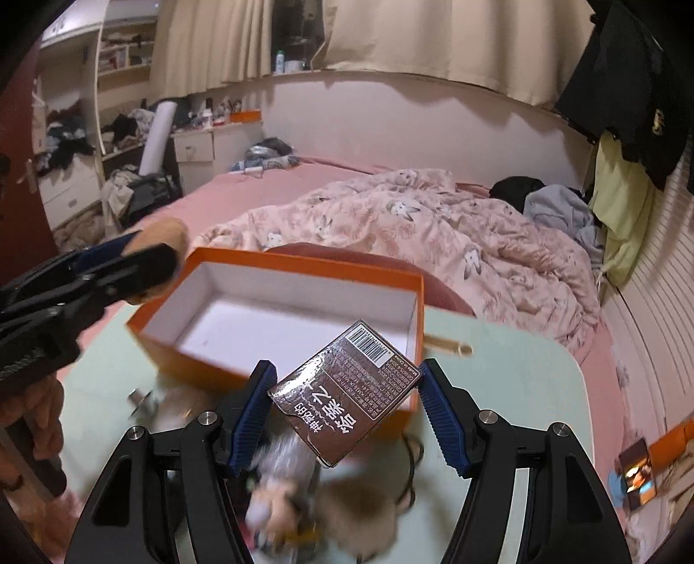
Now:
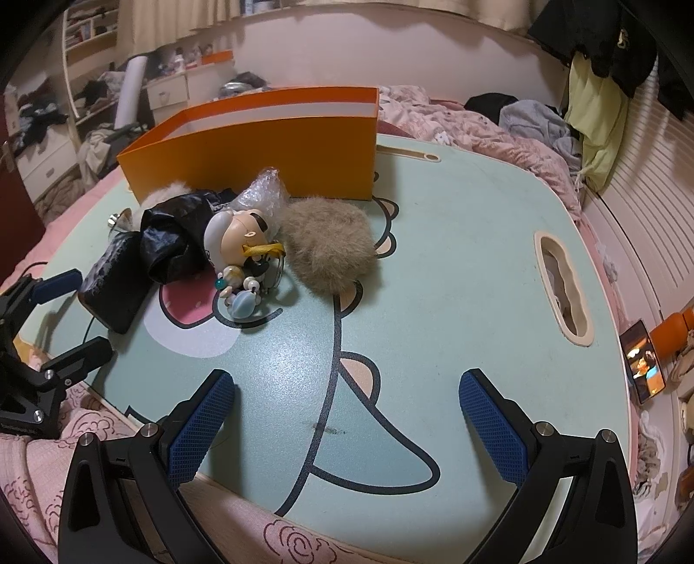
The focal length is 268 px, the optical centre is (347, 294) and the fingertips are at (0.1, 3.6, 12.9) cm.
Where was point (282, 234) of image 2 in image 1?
[317, 514]
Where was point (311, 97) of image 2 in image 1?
[345, 276]
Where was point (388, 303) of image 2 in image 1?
[399, 556]
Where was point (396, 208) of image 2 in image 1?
[421, 450]
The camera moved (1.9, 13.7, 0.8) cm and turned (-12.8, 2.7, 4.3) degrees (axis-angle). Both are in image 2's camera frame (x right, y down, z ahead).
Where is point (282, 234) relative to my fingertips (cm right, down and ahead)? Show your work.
In image 1: (317, 514)
Lens distortion: too large to triangulate
Depth by eye ≈ 13.6 cm
Right of the camera ≈ -3.4 cm
Down from the camera ≈ -3.2 cm
From the fingertips = (right, down, depth) − fingertips = (-3.4, -3.2, 13.6) − (0.1, 3.6, 12.9) = (-3.5, -6.8, 0.7) cm
Would closing now pinch that exact spot? no
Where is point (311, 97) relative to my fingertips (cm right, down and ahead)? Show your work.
In image 1: (345, 276)
Lens distortion: too large to triangulate
Depth by eye ≈ 22.3 cm
Right of the camera ≈ -3.7 cm
Down from the camera ≈ -20.7 cm
From the fingertips = (right, down, depth) − fingertips = (-3.7, -20.7, 22.3) − (0.1, 3.6, 12.9) = (-3.8, -24.3, 9.4) cm
Would closing now pinch that exact spot? no
